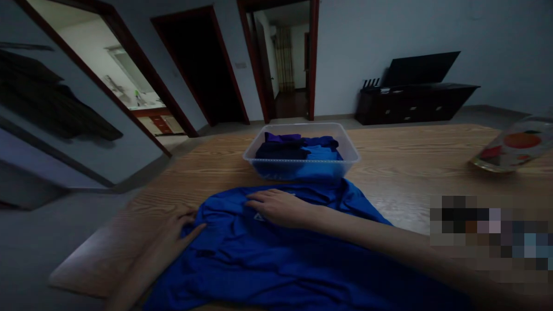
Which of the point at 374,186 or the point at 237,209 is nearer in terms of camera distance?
the point at 237,209

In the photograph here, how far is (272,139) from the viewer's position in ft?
1.71

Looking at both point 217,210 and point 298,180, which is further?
point 298,180

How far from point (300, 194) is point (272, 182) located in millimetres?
103

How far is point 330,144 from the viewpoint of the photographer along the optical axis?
0.52 m

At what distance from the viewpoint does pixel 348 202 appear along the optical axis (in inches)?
14.38

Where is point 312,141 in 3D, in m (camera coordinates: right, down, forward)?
(0.136, -0.071, 0.539)

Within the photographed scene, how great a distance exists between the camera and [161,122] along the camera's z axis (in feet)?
9.35

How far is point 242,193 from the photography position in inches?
16.48

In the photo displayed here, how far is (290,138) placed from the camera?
55.8 centimetres

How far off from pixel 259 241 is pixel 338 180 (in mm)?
274

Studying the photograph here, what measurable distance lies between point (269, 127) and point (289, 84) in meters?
6.72

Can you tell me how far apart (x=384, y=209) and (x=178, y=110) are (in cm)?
306.0

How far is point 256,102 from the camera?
2.48m

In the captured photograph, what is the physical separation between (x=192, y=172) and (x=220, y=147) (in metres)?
0.23

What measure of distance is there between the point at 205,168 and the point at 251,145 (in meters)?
0.27

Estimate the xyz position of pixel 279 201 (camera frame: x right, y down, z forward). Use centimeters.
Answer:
(0.6, 12.6, 30.4)

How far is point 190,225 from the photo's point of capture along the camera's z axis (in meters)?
0.36

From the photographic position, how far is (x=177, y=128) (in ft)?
9.38

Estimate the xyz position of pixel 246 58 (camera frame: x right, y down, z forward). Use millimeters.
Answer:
(-442, -1867, 1965)
